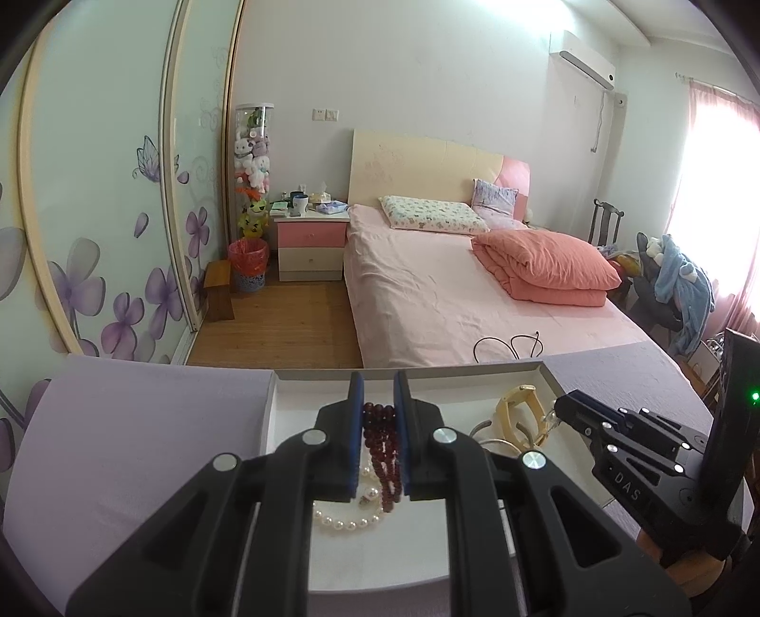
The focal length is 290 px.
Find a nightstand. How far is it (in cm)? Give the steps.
Location: (309, 240)
Edges: (311, 209), (313, 280)
Size in pixels = √((313 − 311)² + (280 − 209)²) = 71 px
Physical size ≈ 46.4 cm
Distance from the camera = focal length × physical size ÷ size in pixels = 290 × 46.4 ÷ 71 = 189.5 cm
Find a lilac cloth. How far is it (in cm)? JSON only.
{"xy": [151, 442], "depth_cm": 20.1}
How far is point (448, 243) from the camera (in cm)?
160.3
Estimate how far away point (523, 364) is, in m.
0.330
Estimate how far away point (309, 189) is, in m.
1.895
